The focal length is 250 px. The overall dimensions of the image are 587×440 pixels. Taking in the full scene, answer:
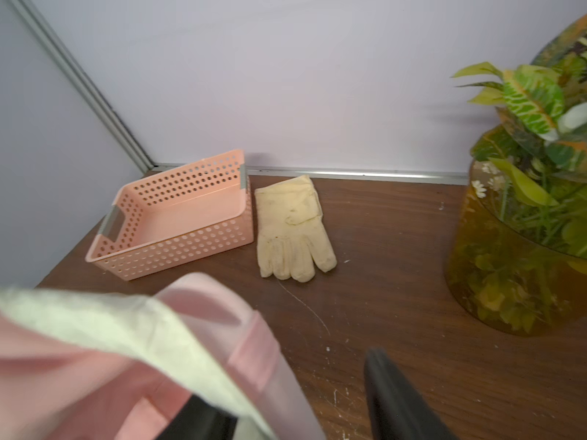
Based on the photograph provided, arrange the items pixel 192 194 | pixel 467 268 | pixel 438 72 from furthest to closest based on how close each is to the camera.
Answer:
pixel 192 194, pixel 438 72, pixel 467 268

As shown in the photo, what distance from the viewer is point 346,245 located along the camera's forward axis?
0.434 meters

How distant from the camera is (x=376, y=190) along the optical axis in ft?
1.659

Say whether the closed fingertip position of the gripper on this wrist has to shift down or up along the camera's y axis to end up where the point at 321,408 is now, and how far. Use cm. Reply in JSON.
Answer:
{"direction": "down", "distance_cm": 16.0}

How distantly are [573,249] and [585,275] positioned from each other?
2.0cm

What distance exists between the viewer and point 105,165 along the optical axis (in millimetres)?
674

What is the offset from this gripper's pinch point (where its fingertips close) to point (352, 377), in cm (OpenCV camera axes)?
(7.3, 13.4, 21.3)

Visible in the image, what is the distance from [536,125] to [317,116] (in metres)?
0.359

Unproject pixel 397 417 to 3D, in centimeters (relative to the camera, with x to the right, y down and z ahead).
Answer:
(2.9, 5.2, 6.9)

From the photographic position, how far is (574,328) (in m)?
0.290

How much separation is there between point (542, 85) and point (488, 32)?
0.637 feet

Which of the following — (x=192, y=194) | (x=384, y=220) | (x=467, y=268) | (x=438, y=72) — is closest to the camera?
(x=467, y=268)

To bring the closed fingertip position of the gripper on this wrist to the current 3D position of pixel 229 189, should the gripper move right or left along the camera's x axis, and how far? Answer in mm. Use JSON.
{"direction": "left", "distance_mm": 157}

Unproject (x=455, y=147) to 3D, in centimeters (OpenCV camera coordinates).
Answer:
(28.1, -11.7, 43.0)

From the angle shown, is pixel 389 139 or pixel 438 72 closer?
pixel 438 72

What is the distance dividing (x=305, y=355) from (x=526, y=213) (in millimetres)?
287

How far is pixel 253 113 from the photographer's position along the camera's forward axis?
1.775ft

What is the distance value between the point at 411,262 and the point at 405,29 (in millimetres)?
317

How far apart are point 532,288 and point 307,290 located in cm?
26.5

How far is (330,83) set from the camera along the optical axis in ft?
1.441

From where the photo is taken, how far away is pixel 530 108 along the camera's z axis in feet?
0.626

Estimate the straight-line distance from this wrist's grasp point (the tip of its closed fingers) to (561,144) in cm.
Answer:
23.1

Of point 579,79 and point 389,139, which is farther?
point 389,139

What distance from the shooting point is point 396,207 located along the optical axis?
0.466m

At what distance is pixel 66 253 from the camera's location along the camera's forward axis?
24.35 inches

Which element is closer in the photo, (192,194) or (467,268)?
(467,268)

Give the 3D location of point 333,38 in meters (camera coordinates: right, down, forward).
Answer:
(0.063, -0.266, 0.388)
